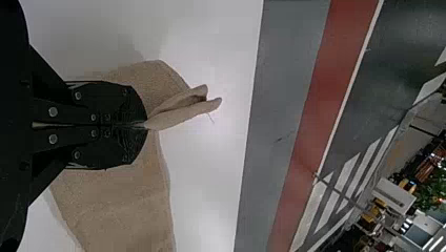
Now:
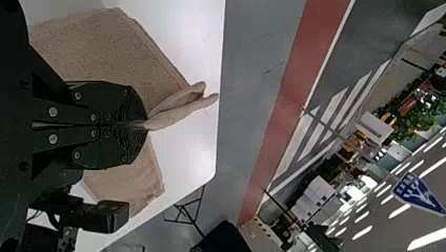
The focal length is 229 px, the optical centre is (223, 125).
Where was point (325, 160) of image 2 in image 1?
[344, 231]
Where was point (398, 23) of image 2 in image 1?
[399, 93]
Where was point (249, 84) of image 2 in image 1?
[262, 153]
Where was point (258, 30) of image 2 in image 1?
[269, 103]
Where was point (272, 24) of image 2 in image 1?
[283, 98]
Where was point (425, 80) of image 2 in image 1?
[438, 145]
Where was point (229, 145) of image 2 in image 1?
[241, 216]
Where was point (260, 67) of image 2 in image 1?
[272, 136]
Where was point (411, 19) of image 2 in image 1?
[412, 90]
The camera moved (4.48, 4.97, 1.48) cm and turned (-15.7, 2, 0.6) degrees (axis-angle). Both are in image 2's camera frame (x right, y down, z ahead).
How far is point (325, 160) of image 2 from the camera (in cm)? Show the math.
In image 1: (344, 231)
Lens distortion: small
Corrected for the turn = (344, 231) rotated by (15.7, -2, -0.6) degrees = (326, 160)
Disparity in x = 326 − 325 = 1 px, too small to triangulate
Estimated depth ≈ 868.6 cm
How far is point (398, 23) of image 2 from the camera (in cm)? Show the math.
In image 1: (399, 93)
Lens distortion: small
Corrected for the turn = (399, 93) rotated by (15.7, -2, -0.6) degrees = (399, 25)
Disparity in y = 25 − 23 = 2 px, too small to triangulate
Estimated depth ≈ 403.6 cm
